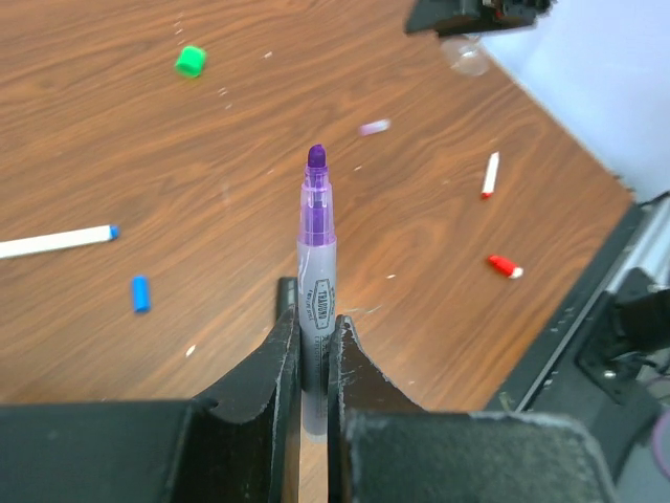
Q: Camera distance of the blue cap at x=139, y=293? Report lengths in m. Tell me briefly.
A: The distance between the lens and the blue cap at x=139, y=293 is 0.350 m.
Q: Work out how far the blue-tipped white pen at x=58, y=241 is from the camera's viewpoint. Report lengths in m. Tell me briefly.
A: The blue-tipped white pen at x=58, y=241 is at a depth of 0.350 m.
Q: Give an estimate of the distance between the blue cap at x=139, y=293 and the blue-tipped white pen at x=58, y=241. Report lengths in m. Tell me briefly.
A: Straight-line distance, the blue cap at x=139, y=293 to the blue-tipped white pen at x=58, y=241: 0.085 m.
Q: How far from the camera would you say point x=630, y=48 is? Report lengths in m. Tell me briefly.
A: In camera coordinates, point x=630, y=48 has a depth of 0.593 m.
Q: Camera-wise, point x=324, y=446 or point x=49, y=90, which is closer? Tell me briefly.
A: Between point x=49, y=90 and point x=324, y=446, the nearer to the camera turns out to be point x=324, y=446.
Q: Judging from the image, how far is point x=222, y=150 from point x=49, y=90? Report lengths in m. Tell me briefly.
A: Straight-line distance, point x=222, y=150 to point x=49, y=90: 0.180 m.
